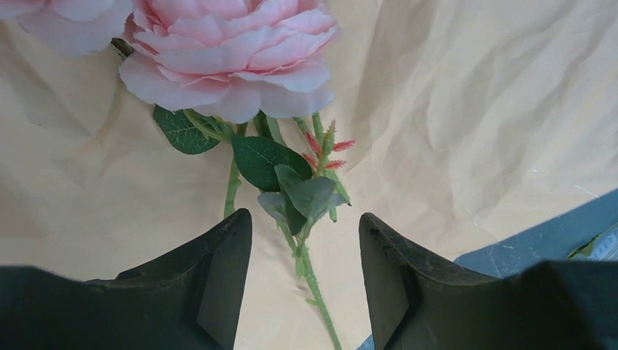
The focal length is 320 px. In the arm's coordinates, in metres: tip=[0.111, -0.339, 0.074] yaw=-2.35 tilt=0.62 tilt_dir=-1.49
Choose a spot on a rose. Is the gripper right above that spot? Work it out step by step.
Rose: at (226, 61)
Spot straight below the gripper: (303, 214)
Error right in the picture: about -0.032 m
Error up in the picture: about 0.071 m
Picture right, in the arm's axes = (cos(yaw), sin(yaw)) = (cos(-2.35), sin(-2.35)) = (-0.703, -0.711)
Picture up, in the arm's axes = (-sin(yaw), cos(yaw)) = (0.711, -0.703)
Move = error right * picture right + error up * picture up = -0.032 * (-0.703, -0.711) + 0.071 * (0.711, -0.703) = (0.073, -0.027) m
Goal = tip + move = (0.111, -0.339) + (0.073, -0.027) = (0.184, -0.366) m
Length of the move = sqrt(0.073^2 + (-0.027)^2) = 0.078 m
Lined up (within 0.02 m)? 0.078 >= 0.02, so no
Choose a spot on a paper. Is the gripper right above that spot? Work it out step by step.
Paper: at (475, 106)
Spot straight below the gripper: (303, 214)
Error right in the picture: about 0.111 m
Error up in the picture: about 0.042 m
Picture right, in the arm's axes = (cos(yaw), sin(yaw)) = (cos(-2.35), sin(-2.35)) = (-0.703, -0.711)
Picture up, in the arm's axes = (-sin(yaw), cos(yaw)) = (0.711, -0.703)
Move = error right * picture right + error up * picture up = 0.111 * (-0.703, -0.711) + 0.042 * (0.711, -0.703) = (-0.048, -0.108) m
Goal = tip + move = (0.111, -0.339) + (-0.048, -0.108) = (0.063, -0.447) m
Length of the move = sqrt((-0.048)^2 + (-0.108)^2) = 0.118 m
Lined up (within 0.02 m)? 0.118 >= 0.02, so no
